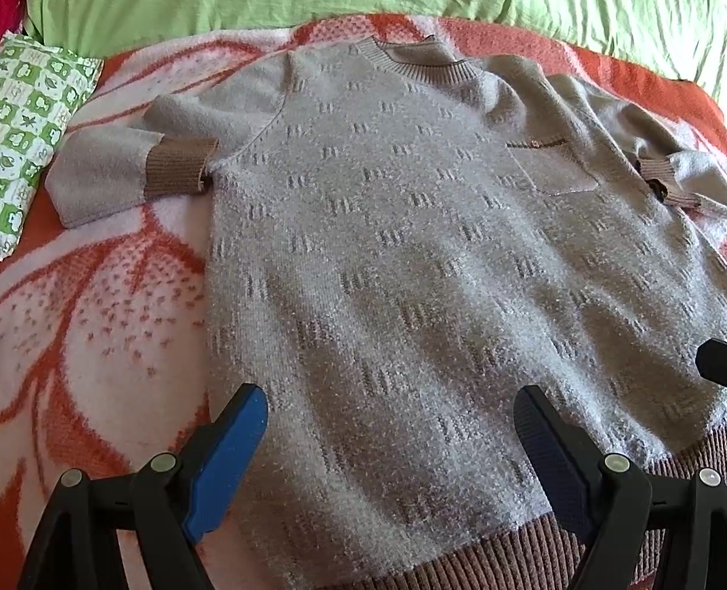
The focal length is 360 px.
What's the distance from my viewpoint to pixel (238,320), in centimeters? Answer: It's roughly 23.4 cm from the lens.
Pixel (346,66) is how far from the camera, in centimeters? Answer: 39.8 cm or so.
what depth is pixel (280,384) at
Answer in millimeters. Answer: It's roughly 208 mm from the lens.
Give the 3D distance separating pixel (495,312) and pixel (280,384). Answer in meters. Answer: Just about 0.149 m.
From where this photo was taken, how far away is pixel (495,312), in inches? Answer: Pixel (495,312) sits about 9.4 in away.
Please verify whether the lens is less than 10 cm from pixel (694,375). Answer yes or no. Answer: No
